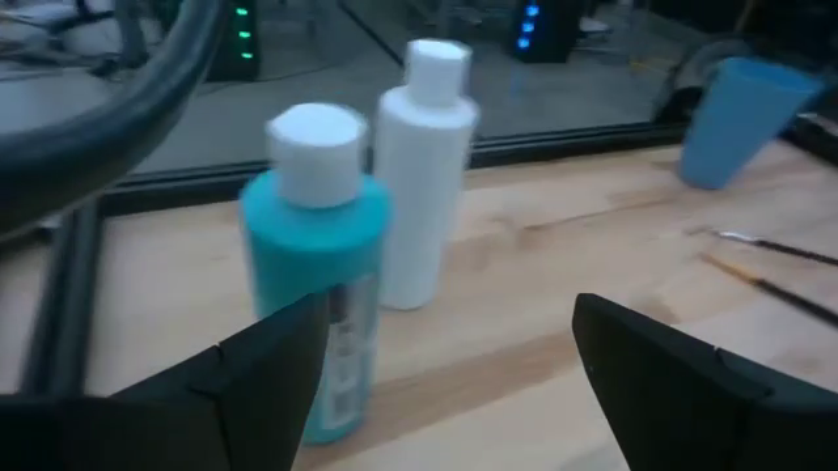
[request] How big is the gap between the gripper tips and the small blue bottle at (316, 207)? In centimetres, please. Don't use digits.
[reply] Five centimetres
[request] Which way should I jog the tool to line it up with the white cap at (318, 131), left or right?
[reply] Left
[request] In tool terms, how much left/right and up/down until the tool tip points at the white bottle at (428, 117)? In centimetres, please. Don't use digits.
[reply] Left by one centimetre; up by four centimetres
[request] How far should the end effector advance along its axis to be level with the white bottle at (428, 117)? In centimetres, please. Don't use digits.
[reply] Eleven centimetres
[request] Which vertical way does the arm shift, in its camera's picture, to aim straight at the white cap at (318, 131)?
[reply] Up
